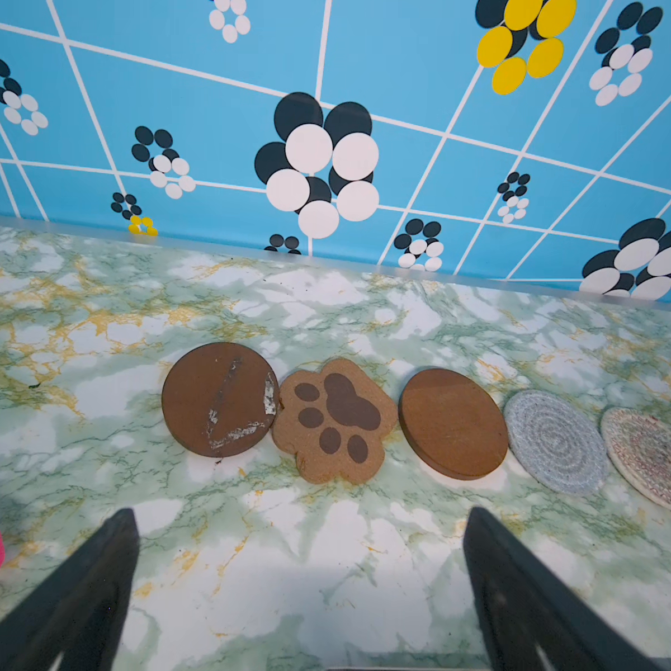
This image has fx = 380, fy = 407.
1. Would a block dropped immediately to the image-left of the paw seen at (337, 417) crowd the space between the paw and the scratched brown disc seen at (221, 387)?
Yes.
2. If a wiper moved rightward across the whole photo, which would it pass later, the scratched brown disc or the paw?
The paw.
